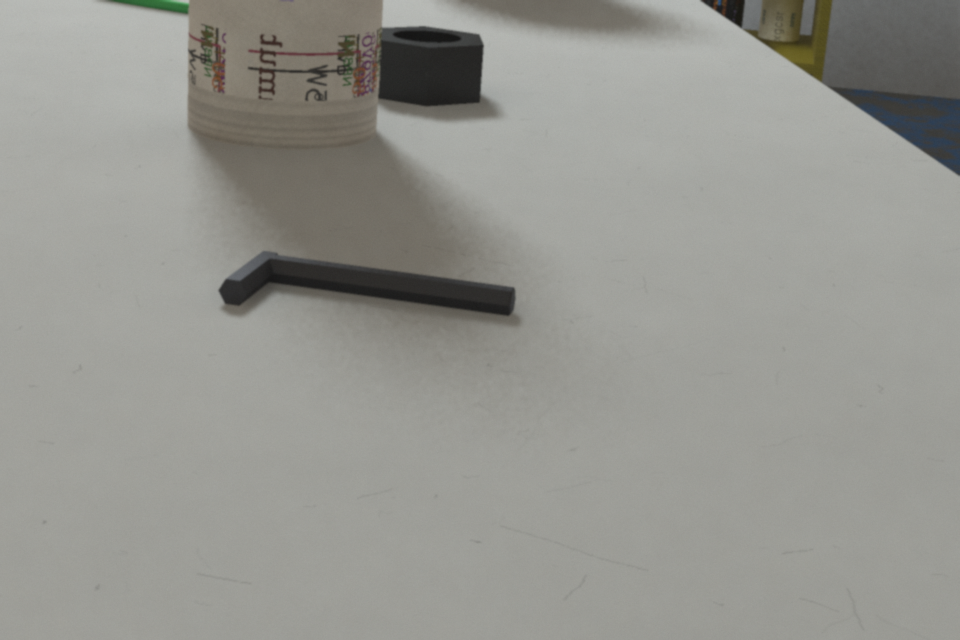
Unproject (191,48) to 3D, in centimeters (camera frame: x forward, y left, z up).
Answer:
(54.0, 8.8, 8.3)

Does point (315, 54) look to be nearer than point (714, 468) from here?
No

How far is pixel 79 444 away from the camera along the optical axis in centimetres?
31.1

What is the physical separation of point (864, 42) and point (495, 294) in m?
3.902

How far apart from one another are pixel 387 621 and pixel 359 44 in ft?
1.001

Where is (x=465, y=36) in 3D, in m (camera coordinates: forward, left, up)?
(0.626, 0.005, 0.100)

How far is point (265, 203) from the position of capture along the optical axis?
1.550ft

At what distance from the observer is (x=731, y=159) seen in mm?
561

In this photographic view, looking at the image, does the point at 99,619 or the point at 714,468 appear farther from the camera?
the point at 714,468

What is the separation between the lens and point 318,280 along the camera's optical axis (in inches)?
15.85

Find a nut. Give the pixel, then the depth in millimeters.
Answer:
(430, 66), 602 millimeters

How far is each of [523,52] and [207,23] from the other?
217mm

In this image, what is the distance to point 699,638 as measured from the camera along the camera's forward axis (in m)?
0.259

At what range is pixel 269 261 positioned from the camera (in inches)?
15.93

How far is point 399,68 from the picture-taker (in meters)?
0.606

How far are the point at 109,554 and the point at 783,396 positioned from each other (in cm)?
14.8

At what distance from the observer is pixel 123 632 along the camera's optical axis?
0.250 m

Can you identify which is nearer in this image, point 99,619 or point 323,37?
point 99,619
